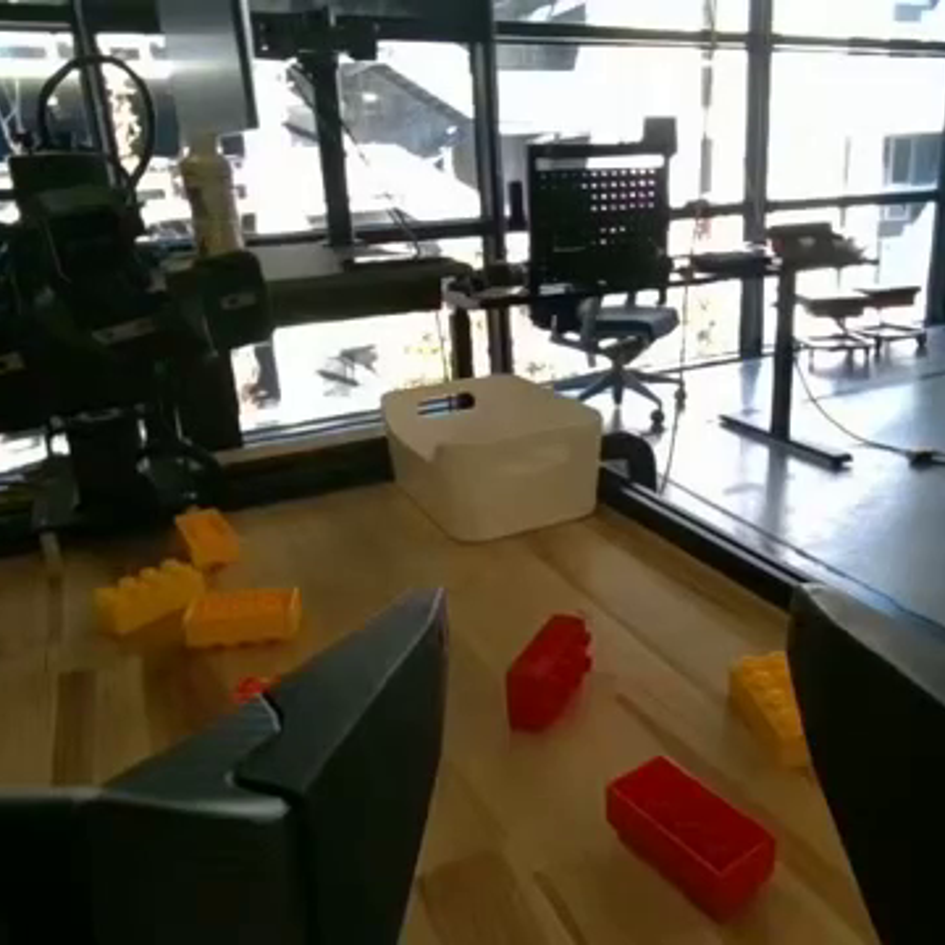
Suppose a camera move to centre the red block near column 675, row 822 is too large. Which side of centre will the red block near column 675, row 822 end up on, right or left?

Left

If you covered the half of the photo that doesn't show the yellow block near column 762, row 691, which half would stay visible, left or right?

Right

